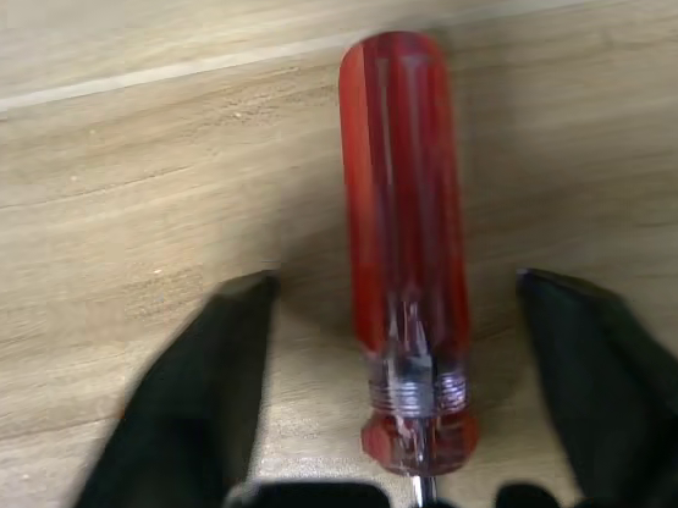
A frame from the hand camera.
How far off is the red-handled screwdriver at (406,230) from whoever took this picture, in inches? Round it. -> The red-handled screwdriver at (406,230) sits about 4 inches away.
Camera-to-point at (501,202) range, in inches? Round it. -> Close to 4 inches.
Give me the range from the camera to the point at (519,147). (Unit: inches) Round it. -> About 4 inches.
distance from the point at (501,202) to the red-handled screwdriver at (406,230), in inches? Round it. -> Just about 1 inch.
